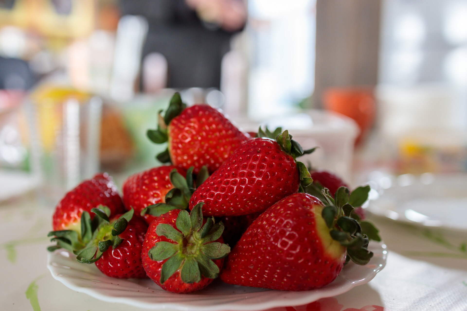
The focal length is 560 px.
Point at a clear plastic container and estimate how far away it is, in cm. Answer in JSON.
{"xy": [319, 136], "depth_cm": 44.0}
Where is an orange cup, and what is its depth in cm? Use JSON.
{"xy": [353, 106], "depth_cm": 75.8}
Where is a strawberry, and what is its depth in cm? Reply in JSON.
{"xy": [298, 244], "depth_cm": 25.2}
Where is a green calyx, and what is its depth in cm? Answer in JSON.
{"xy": [92, 235], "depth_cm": 29.3}
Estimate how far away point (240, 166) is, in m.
0.27
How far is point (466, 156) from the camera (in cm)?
61.9
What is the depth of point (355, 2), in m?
0.95
